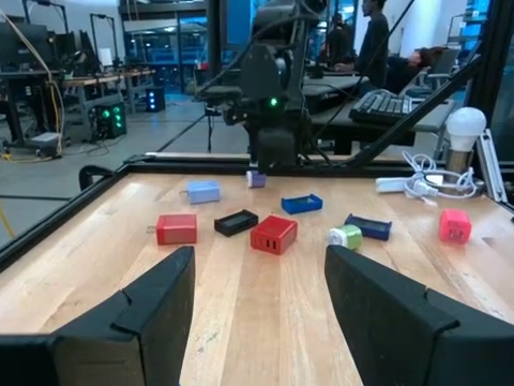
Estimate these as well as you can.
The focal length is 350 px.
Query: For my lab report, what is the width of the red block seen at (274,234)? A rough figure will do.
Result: 6 centimetres.
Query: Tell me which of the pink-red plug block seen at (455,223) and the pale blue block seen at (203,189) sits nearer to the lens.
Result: The pink-red plug block.
